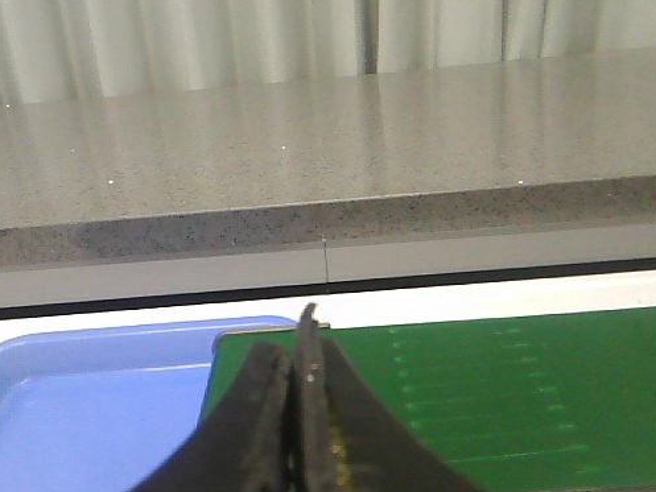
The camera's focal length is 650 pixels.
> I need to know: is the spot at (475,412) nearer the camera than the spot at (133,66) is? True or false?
true
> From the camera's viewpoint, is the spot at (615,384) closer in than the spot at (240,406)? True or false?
false
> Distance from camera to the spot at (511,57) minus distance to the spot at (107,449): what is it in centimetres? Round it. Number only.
70
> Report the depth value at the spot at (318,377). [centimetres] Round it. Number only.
10
